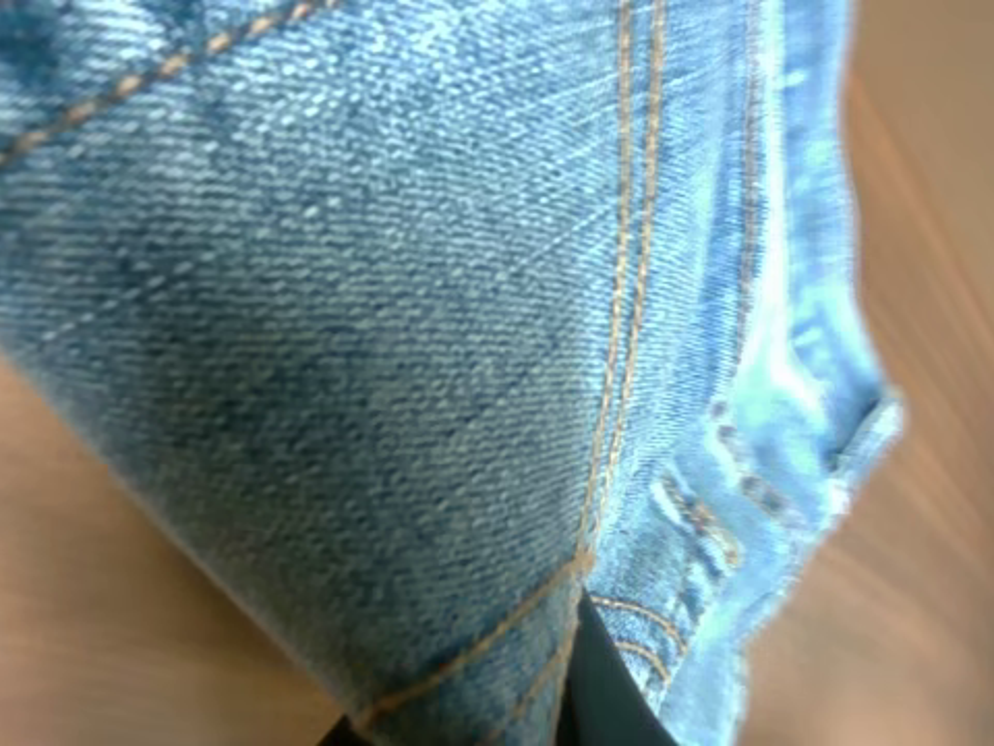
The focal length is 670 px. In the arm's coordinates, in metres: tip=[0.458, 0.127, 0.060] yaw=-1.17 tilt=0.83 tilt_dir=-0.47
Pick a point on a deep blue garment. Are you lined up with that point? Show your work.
Deep blue garment: at (402, 257)
Spot straight below the gripper: (293, 530)
Error right in the picture: about -0.013 m, after correcting for the viewing angle (in raw pixels, the point is right of the landing spot)
Error up in the picture: about 0.050 m
Picture right, in the arm's axes = (cos(yaw), sin(yaw)) = (cos(-1.17), sin(-1.17)) = (0.390, -0.921)
Picture up, in the arm's axes = (-sin(yaw), cos(yaw)) = (0.921, 0.390)
Move = error right * picture right + error up * picture up = -0.013 * (0.390, -0.921) + 0.050 * (0.921, 0.390) = (0.041, 0.031) m
New position = tip + move = (0.458, 0.127) + (0.041, 0.031) = (0.499, 0.158) m
Length of the move = sqrt(0.041^2 + 0.031^2) = 0.051 m
Lined up (within 0.02 m)? 0.051 >= 0.02, so no
